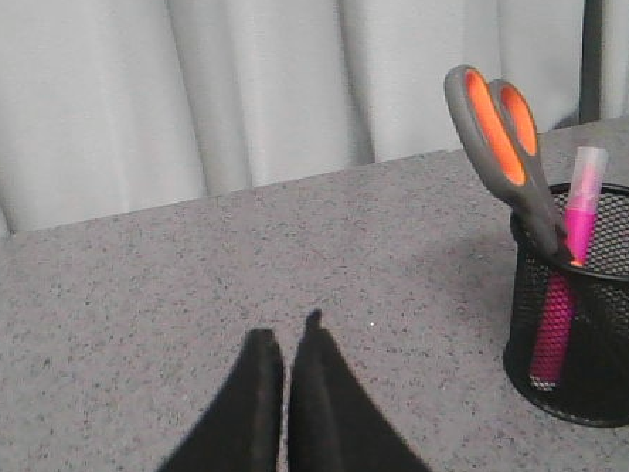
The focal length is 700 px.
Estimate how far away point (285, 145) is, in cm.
59.6
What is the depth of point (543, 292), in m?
0.349
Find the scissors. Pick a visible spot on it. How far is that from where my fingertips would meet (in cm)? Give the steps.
Where the fingertips would meet: at (286, 379), depth ≈ 11.6 cm
Scissors: at (490, 112), depth ≈ 35.2 cm
Ahead = object depth - fingertip depth = 35.2 - 11.6 = 23.6 cm
Right of the fingertips ≈ 10.2 cm
Down from the fingertips ≈ -6.7 cm
Distance = √(ahead² + right² + down²) = √(23.6² + 10.2² + (-6.7)²) = 26.6 cm
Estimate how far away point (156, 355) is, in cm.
42.7
